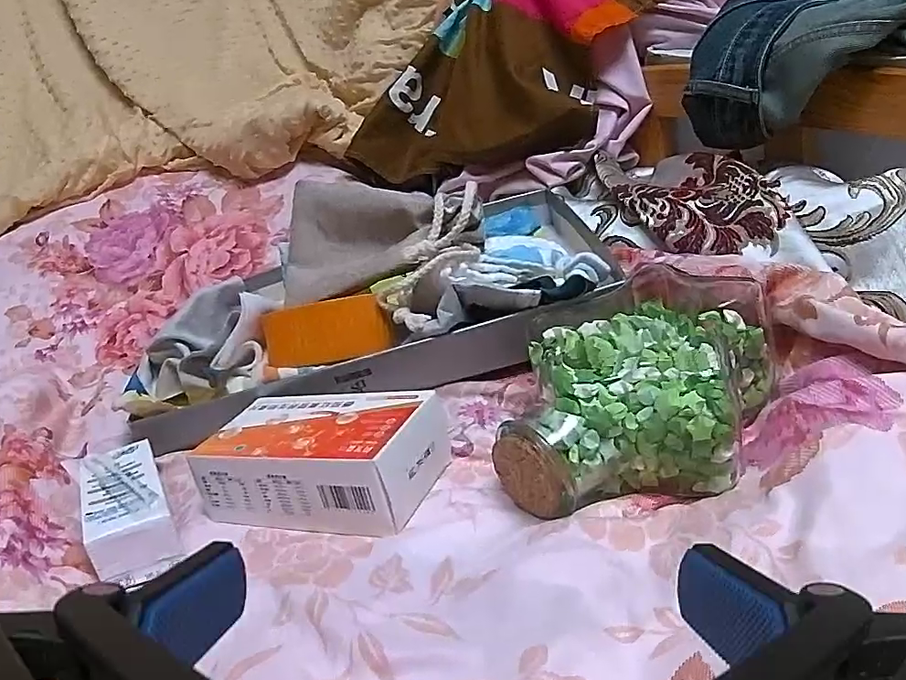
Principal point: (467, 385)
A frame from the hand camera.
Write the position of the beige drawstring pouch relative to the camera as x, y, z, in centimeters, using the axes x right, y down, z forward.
-6.8, -10.4, 45.1
